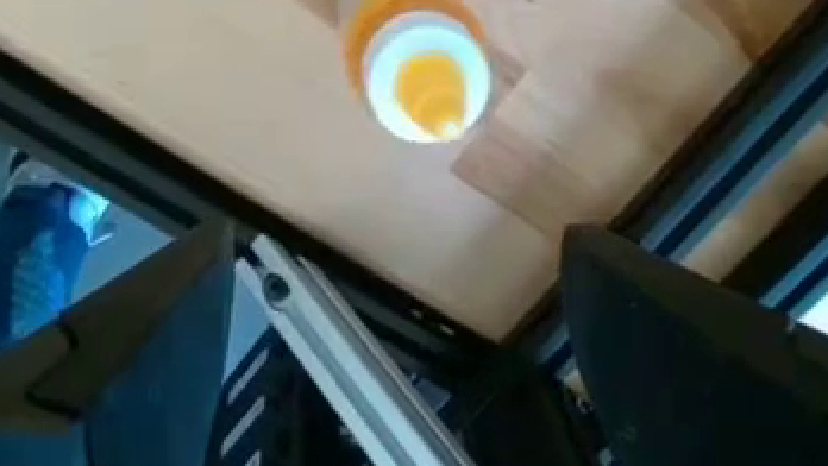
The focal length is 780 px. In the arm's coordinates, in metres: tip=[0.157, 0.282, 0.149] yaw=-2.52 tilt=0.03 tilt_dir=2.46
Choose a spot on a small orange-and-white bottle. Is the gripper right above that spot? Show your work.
Small orange-and-white bottle: at (412, 48)
Spot straight below the gripper: (377, 92)
Gap right in the image ~ 0.007 m
Gap up in the image ~ 0.010 m
Image right, in the arm's axes = (cos(yaw), sin(yaw)) = (cos(-2.52), sin(-2.52)) = (-0.813, -0.582)
Image up, in the arm's axes = (-sin(yaw), cos(yaw)) = (0.582, -0.813)
Move = gap right * image right + gap up * image up = 0.007 * (-0.813, -0.582) + 0.010 * (0.582, -0.813) = (0.000, -0.012) m
New position = tip + move = (0.157, 0.282) + (0.000, -0.012) = (0.157, 0.270) m
Distance to move = sqrt(0.000**2 + (-0.012)**2) = 0.012 m
Lined up (within 0.02 m)? 0.012 < 0.02, so yes
